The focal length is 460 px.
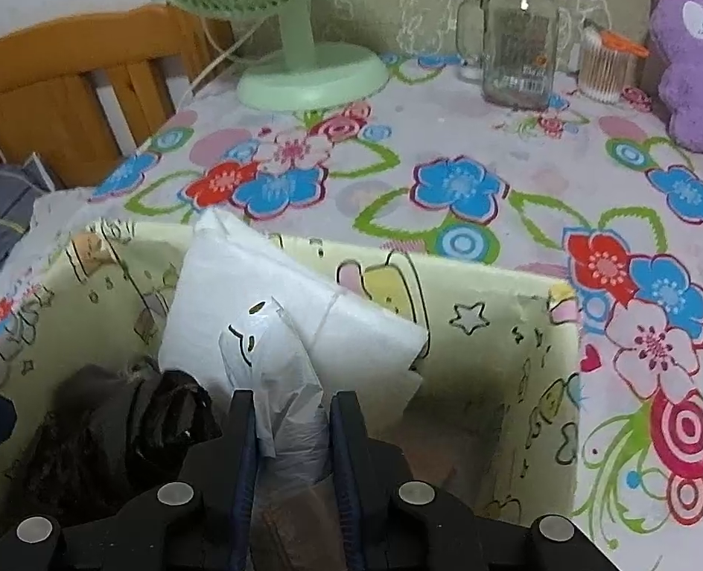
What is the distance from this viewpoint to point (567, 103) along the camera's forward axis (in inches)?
17.11

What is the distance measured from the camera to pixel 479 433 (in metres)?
0.190

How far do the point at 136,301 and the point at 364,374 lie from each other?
0.124 meters

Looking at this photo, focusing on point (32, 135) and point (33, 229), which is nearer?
point (33, 229)

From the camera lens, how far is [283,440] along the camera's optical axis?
0.112m

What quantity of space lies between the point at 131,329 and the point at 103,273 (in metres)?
0.033

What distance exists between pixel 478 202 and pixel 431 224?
0.147ft

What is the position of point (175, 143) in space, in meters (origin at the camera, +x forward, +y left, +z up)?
(0.425, 0.175, 0.146)

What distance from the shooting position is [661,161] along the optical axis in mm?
358

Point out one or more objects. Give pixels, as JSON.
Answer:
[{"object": "clear plastic bag", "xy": [289, 414]}]

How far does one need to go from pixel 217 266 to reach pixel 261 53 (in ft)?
1.772

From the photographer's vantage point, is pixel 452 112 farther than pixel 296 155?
Yes

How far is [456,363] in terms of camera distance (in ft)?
0.563

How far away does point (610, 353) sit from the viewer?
0.231 meters

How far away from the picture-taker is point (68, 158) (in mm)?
792

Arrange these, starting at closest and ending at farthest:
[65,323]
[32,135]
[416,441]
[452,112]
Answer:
[65,323]
[416,441]
[452,112]
[32,135]

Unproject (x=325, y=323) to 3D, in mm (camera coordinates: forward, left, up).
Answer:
(142, 8, -12)

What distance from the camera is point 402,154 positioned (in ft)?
1.230
